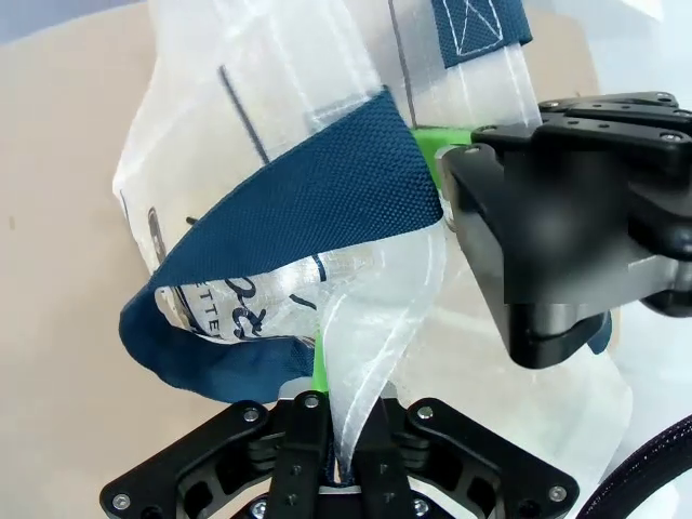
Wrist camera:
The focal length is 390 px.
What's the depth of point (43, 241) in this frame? Roughly 28.7cm from the viewpoint.
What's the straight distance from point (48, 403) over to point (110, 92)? 31.5cm or so.
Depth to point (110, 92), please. The camera is 29.3cm from point (110, 92).
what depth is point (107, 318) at 31.7cm, roughly.
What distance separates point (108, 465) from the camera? Roughly 32.6cm.
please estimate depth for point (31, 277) Approximately 28.5cm.
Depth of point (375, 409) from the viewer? Point (375, 409) sits about 10.8cm away.
